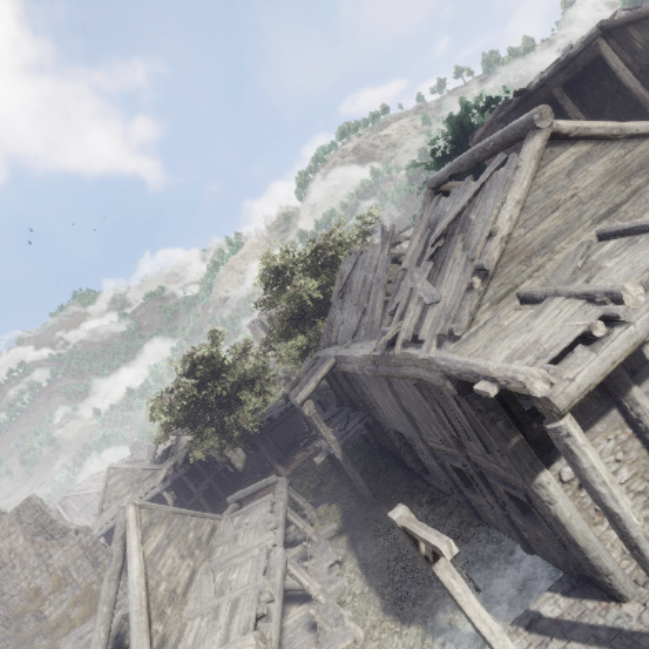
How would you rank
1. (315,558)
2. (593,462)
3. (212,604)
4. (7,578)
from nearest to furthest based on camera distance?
(593,462) < (212,604) < (315,558) < (7,578)

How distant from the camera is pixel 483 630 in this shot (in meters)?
6.74

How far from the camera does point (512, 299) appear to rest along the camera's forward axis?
9.59 meters

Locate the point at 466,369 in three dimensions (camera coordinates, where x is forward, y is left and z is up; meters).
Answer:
(8.30, -2.57, -0.85)

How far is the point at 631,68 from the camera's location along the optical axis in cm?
2376

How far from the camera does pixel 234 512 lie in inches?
736

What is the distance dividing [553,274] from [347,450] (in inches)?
707

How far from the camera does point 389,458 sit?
1925 cm

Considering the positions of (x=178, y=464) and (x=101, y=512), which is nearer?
(x=178, y=464)

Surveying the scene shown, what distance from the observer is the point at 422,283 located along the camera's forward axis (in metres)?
11.4

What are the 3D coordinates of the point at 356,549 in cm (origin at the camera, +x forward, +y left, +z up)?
(1696, -122, -888)

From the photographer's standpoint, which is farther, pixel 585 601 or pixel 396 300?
pixel 396 300

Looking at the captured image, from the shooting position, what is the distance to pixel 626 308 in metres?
7.38

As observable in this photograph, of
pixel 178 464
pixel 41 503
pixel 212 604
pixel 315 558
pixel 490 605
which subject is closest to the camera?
pixel 212 604

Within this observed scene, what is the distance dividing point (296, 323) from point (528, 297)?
2057 cm

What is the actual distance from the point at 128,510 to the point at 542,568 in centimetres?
1179

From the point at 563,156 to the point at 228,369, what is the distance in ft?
81.4

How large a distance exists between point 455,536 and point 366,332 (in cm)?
770

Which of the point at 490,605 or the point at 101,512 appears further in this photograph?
the point at 101,512

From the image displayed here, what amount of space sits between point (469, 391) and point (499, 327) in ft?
4.58

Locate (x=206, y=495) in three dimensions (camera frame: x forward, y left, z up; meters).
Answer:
(37.86, 10.62, -15.45)

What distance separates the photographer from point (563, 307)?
8.29m

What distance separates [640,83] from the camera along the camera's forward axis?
877 inches
